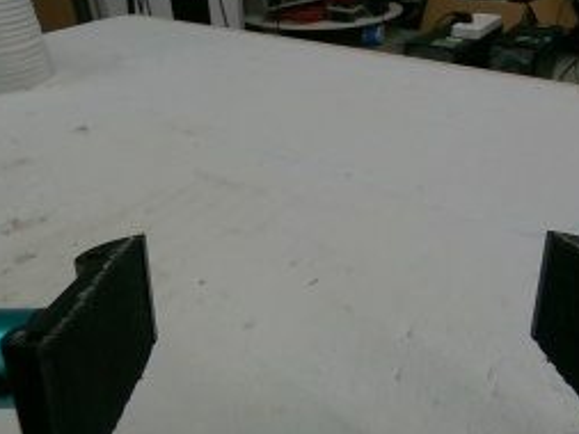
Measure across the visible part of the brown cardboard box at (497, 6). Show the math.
Physical span ~ 46.3 cm
Edges: (426, 6), (570, 6)
Span in the image = 570 - 426 = 144 px
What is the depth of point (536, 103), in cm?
31.8
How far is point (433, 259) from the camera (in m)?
0.198
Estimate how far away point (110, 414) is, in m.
0.080
